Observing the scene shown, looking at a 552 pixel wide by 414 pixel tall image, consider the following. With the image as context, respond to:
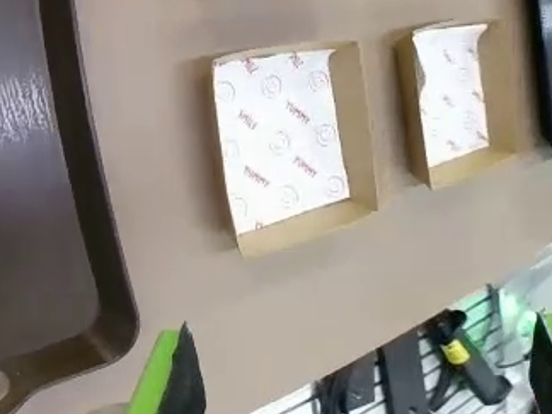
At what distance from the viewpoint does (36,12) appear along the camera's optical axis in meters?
0.367

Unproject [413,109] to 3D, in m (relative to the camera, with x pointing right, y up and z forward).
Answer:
(0.119, 0.085, 0.526)

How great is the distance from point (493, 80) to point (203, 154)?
0.328m

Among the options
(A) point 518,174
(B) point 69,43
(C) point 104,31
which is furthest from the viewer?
(A) point 518,174

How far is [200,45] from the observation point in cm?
43.5

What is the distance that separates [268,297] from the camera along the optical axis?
1.626ft

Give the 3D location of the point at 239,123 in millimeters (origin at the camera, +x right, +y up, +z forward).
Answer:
(-28, 62, 457)

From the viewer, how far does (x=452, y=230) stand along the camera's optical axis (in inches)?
23.47

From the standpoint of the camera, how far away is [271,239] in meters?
0.473

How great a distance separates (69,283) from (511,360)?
0.717 m

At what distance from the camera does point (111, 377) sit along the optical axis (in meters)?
0.433

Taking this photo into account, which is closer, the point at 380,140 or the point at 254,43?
the point at 254,43

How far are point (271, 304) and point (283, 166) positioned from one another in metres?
0.112

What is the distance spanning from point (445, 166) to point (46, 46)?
37.8cm

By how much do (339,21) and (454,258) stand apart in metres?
0.266

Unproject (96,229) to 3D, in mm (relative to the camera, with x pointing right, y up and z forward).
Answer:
(-120, -16, 401)

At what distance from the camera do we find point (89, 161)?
0.383 m

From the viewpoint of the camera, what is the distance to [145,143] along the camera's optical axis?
425 mm

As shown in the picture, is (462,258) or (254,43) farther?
(462,258)

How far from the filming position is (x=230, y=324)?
1.575ft

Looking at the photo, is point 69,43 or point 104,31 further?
point 104,31

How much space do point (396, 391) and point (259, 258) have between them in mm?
394

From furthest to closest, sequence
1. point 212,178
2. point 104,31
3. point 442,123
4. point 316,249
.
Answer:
point 442,123, point 316,249, point 212,178, point 104,31
